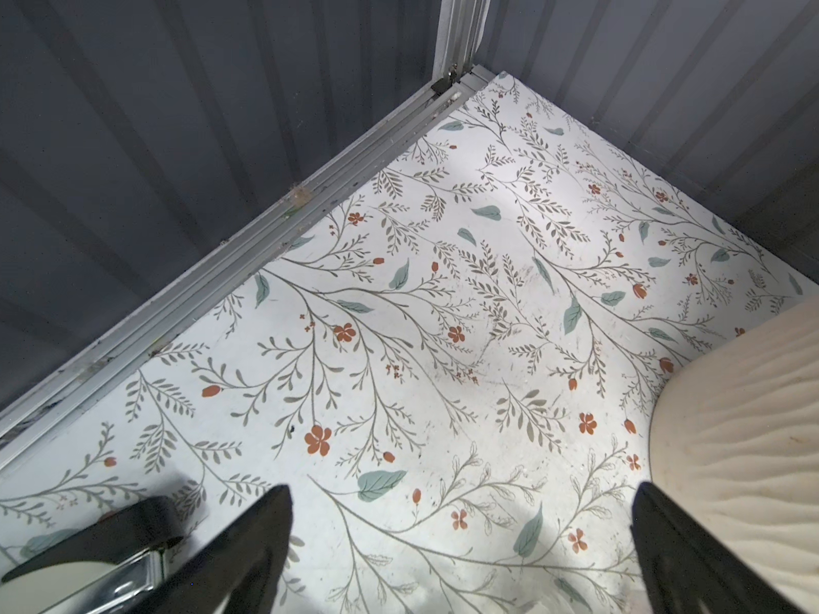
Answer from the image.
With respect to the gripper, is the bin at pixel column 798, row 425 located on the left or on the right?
Right.

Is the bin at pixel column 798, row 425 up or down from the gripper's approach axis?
Down.

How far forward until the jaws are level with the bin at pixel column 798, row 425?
Around 6.9 centimetres.

